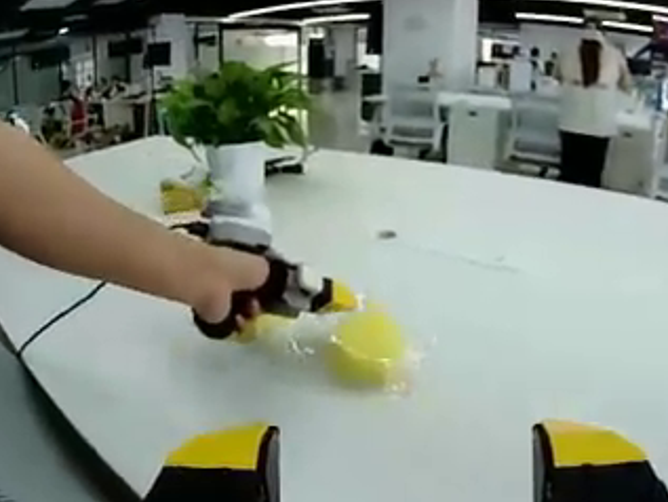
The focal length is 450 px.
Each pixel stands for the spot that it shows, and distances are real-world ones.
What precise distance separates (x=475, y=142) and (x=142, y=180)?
262.6 centimetres

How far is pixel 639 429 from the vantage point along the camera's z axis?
0.328 metres

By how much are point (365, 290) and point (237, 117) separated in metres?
0.544

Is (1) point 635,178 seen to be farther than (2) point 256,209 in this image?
Yes

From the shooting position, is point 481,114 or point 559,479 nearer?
point 559,479

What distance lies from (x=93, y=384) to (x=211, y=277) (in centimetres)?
22.2

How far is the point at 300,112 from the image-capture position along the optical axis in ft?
3.424

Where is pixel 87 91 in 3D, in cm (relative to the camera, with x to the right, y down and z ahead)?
(-355.0, -214.0, 529.6)

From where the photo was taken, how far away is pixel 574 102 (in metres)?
2.364

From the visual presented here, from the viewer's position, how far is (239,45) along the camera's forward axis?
5620mm

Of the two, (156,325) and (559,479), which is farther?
(156,325)

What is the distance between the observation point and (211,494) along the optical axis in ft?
0.260

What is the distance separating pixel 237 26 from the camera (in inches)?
218.12

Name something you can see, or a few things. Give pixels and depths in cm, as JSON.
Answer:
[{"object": "potted plant", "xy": [232, 125], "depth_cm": 96.8}, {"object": "yellow silicone block", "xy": [367, 346], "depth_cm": 44.9}, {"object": "white table", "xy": [570, 346], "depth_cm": 46.5}]

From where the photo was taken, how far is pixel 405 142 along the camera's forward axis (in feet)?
12.235

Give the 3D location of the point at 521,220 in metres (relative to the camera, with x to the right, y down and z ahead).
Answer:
(0.380, -0.061, 0.849)

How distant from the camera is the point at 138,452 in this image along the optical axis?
1.175ft

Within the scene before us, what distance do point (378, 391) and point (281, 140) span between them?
732mm
